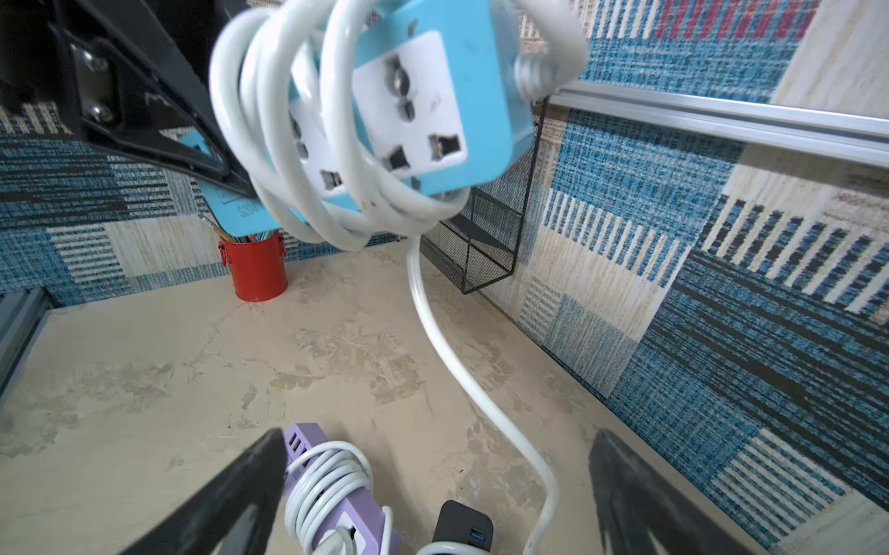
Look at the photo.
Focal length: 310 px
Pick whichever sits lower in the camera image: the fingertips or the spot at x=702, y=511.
the spot at x=702, y=511

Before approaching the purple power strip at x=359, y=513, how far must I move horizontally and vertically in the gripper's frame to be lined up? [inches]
2.8 in left / 8.3 in down

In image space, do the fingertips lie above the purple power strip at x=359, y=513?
yes

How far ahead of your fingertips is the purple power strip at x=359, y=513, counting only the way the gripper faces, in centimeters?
9.6 cm

